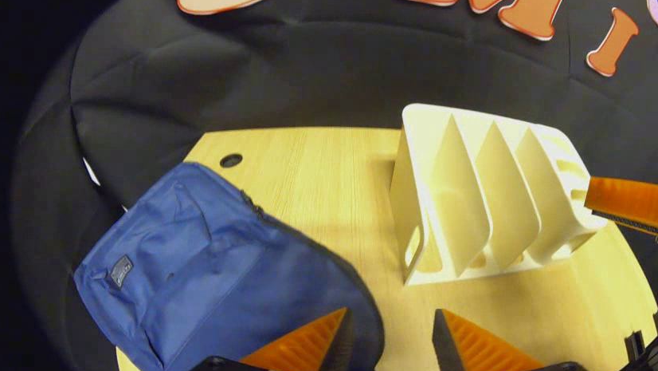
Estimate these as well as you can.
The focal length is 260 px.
Which of these is closer to the viewer: the point at (268, 87) or the point at (330, 345)? Answer in a sentence.
=> Of the point at (268, 87) and the point at (330, 345), the one in front from the camera's view is the point at (330, 345).
Where along the depth axis is the point at (225, 208), counting from the camera? In millimetres, please. Answer in a sentence.
=> Seen from the camera, the point at (225, 208) lies at a depth of 343 mm.
Can you see whether the point at (319, 100) or the point at (516, 229) is farther from the camera? Answer in a sentence.
=> Depth comparison of the point at (319, 100) and the point at (516, 229): the farther is the point at (319, 100).
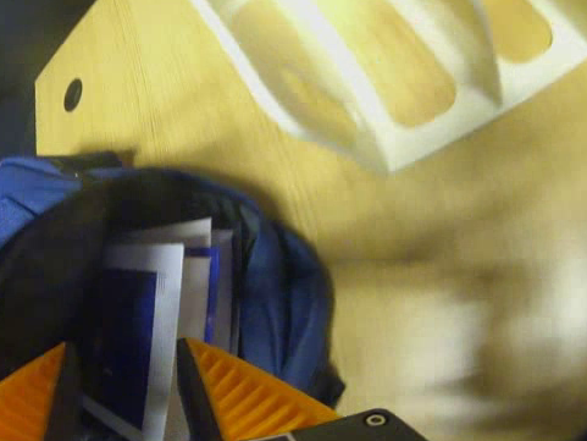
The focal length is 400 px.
Where along the depth axis is the point at (317, 14), counting from the camera? In millimetres, please. Answer in a sentence.
=> Seen from the camera, the point at (317, 14) lies at a depth of 257 mm.
Can you see whether the point at (397, 260) or the point at (48, 402) is farther from the camera? Answer in a sentence.
=> Depth comparison of the point at (397, 260) and the point at (48, 402): the farther is the point at (397, 260).
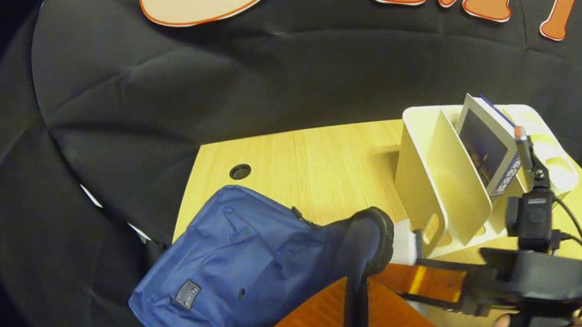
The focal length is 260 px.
Where along the depth axis is the point at (530, 48), counting from the camera? In millimetres, please. Answer in a sentence.
=> Seen from the camera, the point at (530, 48) lies at a depth of 388 mm.
Can you see whether the point at (397, 126) or the point at (402, 170) is farther from the camera? Answer in a sentence.
=> Depth comparison of the point at (397, 126) and the point at (402, 170): the farther is the point at (397, 126).
